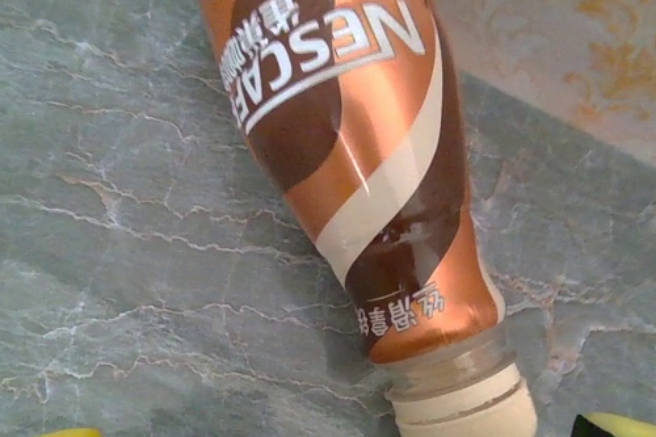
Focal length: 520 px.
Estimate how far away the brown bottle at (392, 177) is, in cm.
12.0
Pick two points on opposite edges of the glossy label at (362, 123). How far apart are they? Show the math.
True span ≈ 4.9 cm
Edges: (258, 159), (457, 91)
Span in pixels = √((457 - 258)² + (159 - 91)²) = 210 px
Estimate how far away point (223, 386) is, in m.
0.13
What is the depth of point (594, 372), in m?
0.16
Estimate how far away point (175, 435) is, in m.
0.13
